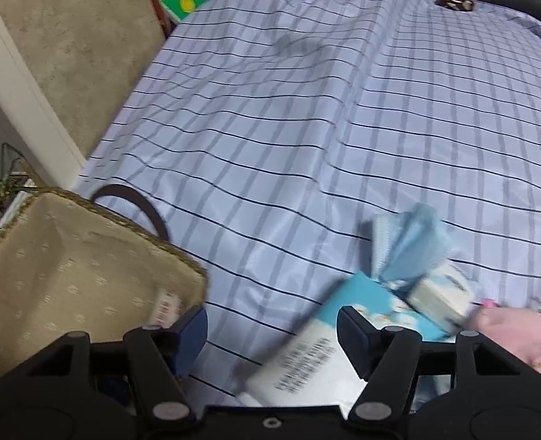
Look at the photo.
(1) Compare the spot at x=189, y=18 with the spot at x=112, y=375: which one is closer to the camera?
Solution: the spot at x=112, y=375
(2) Tell me: the spot at x=468, y=36 or the spot at x=33, y=59, which is nearer the camera?
Solution: the spot at x=33, y=59
(3) Depth of the spot at x=222, y=307 from the viewer? Report lengths in meters.
Solution: ~0.341 meters
(4) Judging from the image, how far is the spot at x=33, y=59 from the spot at x=237, y=366? Report lengths in meters.
Solution: ~0.528 meters
(5) Depth to the spot at x=237, y=366, please. Report lengths in meters.
Solution: ~0.306 meters
(6) Depth of the spot at x=499, y=302 from the viewer? Report lengths in meters.
Solution: ~0.289 meters
